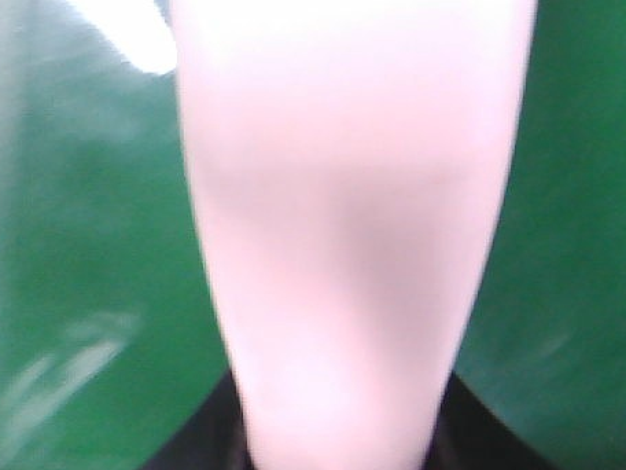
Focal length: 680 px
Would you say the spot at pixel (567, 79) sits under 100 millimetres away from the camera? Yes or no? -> No.
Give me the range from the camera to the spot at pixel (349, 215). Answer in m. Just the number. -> 0.076
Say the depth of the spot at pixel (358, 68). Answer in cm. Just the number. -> 7.1
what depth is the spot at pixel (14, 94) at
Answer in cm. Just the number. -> 19.9
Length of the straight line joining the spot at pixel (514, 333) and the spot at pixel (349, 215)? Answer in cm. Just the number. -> 15.4
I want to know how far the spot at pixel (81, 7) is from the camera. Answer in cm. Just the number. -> 19.2
